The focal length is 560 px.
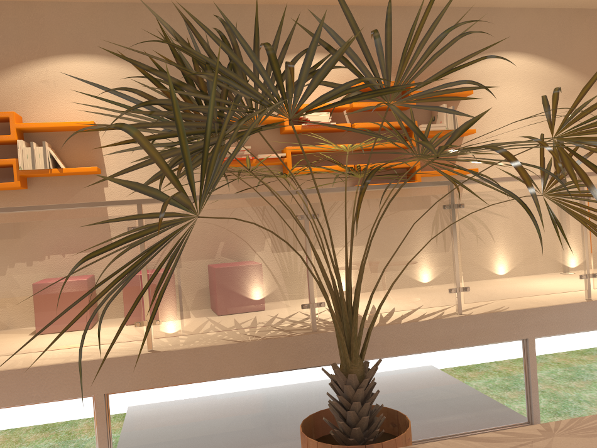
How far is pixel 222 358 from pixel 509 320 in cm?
192

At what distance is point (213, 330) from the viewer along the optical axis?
3351mm

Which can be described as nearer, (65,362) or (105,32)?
(65,362)

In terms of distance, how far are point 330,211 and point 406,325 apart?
2.90 feet

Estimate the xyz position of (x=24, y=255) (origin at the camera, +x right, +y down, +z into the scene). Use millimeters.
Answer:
(-1536, 176, 3129)

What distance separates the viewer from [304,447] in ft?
9.22

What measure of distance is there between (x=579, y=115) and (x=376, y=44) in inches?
38.8

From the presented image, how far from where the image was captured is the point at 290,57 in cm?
491

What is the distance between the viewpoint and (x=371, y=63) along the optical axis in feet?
7.64

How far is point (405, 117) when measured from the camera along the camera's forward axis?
158cm

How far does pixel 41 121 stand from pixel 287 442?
10.2 feet

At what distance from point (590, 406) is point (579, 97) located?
250 cm

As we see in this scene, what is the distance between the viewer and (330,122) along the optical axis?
4.74 metres

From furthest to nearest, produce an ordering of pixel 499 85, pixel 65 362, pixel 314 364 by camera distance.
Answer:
pixel 499 85
pixel 314 364
pixel 65 362

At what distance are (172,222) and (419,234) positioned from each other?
7.33ft

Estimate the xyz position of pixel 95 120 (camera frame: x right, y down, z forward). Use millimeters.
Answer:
(-1659, -849, 4569)

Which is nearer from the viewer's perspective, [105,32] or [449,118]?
[105,32]

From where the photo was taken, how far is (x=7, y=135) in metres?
4.23

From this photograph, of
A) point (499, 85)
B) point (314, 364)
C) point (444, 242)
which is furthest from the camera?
point (499, 85)

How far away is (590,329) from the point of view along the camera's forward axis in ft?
12.7

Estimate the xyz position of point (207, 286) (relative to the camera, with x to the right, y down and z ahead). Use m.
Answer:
(-0.55, 0.38, 3.34)

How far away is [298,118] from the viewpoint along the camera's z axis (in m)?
4.81

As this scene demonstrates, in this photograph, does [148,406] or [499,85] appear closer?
[148,406]
